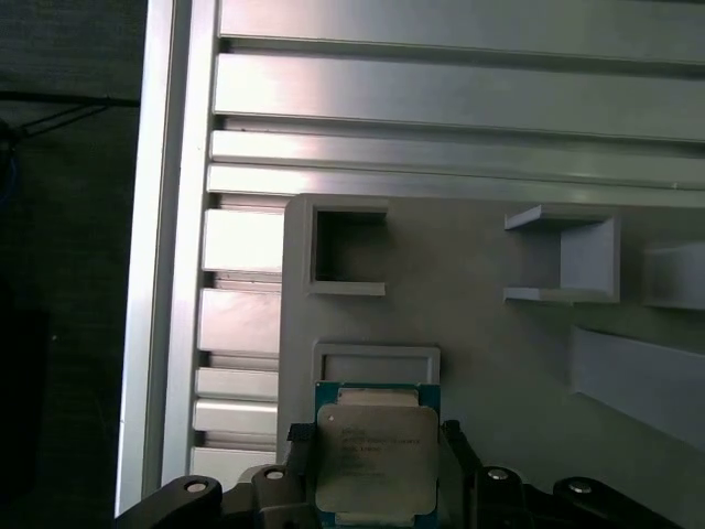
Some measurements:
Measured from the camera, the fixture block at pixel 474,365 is 0.21 metres away.
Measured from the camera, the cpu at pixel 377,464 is 0.15 metres away.
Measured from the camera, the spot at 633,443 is 0.21 metres away.
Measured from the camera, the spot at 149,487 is 0.22 metres away.
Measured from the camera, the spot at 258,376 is 0.22 metres away.
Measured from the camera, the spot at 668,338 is 0.21 metres away.
